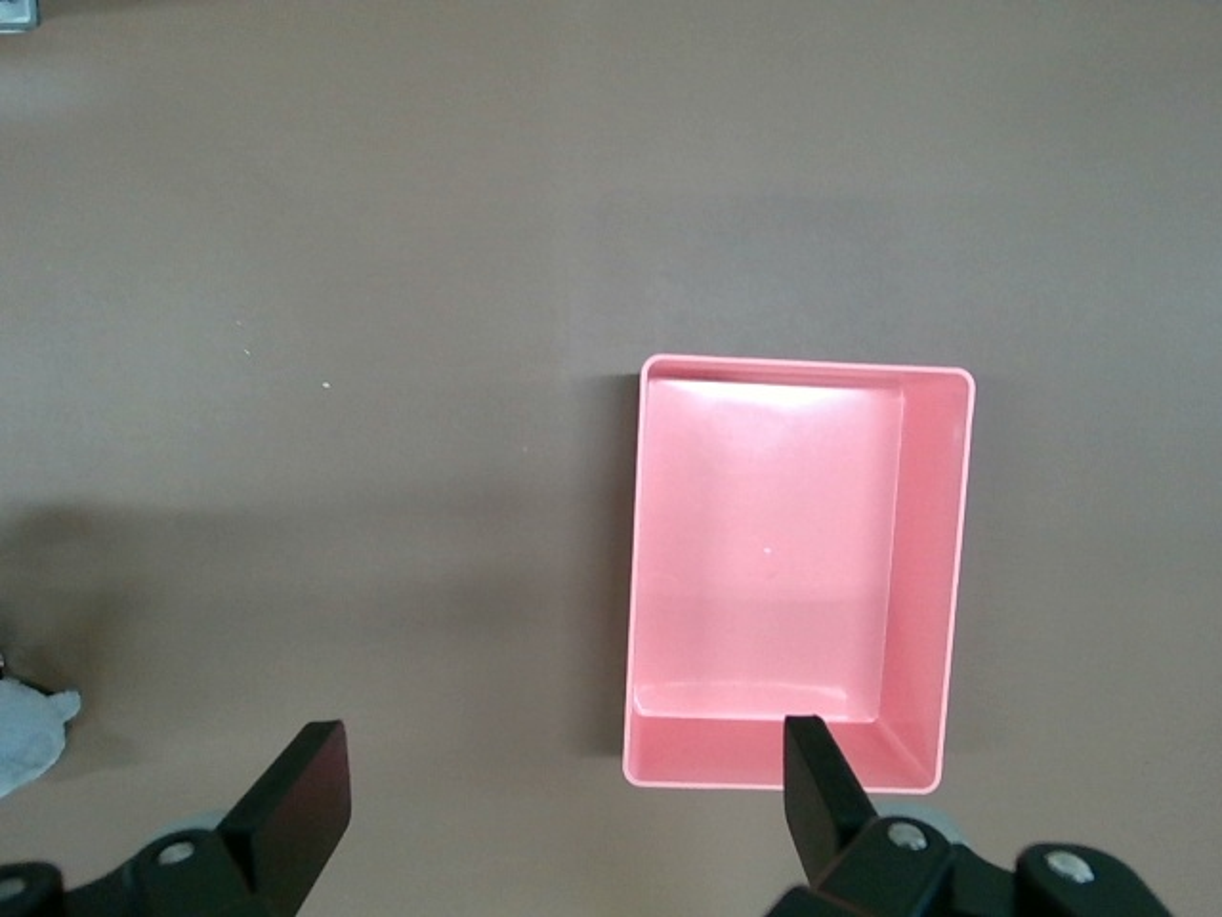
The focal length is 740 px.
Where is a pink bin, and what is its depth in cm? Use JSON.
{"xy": [804, 486], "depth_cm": 63.1}
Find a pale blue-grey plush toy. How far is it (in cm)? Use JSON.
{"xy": [31, 717], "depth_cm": 60.7}
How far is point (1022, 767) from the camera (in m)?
0.66
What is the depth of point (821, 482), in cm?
63.1
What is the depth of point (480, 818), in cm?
65.6
